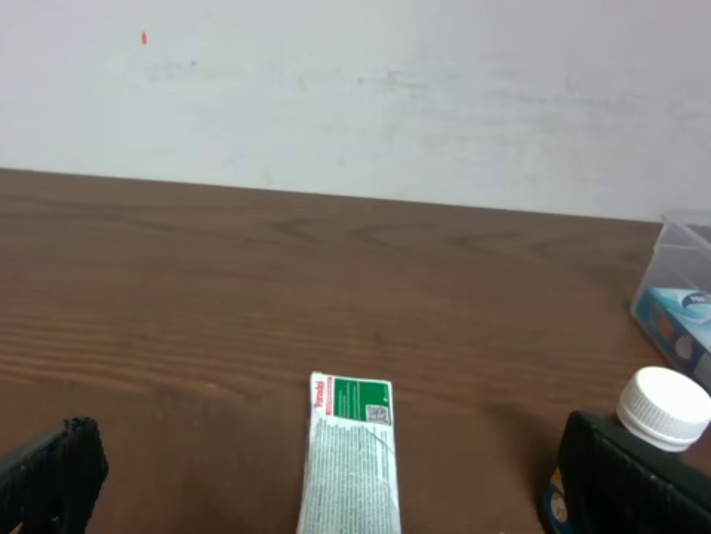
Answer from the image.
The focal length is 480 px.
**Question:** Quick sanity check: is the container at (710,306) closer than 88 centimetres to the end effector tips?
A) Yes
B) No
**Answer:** A

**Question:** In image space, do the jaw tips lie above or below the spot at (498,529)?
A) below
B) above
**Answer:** B

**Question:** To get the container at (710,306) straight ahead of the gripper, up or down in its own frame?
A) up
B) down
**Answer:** B

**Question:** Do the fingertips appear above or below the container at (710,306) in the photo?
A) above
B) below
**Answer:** B

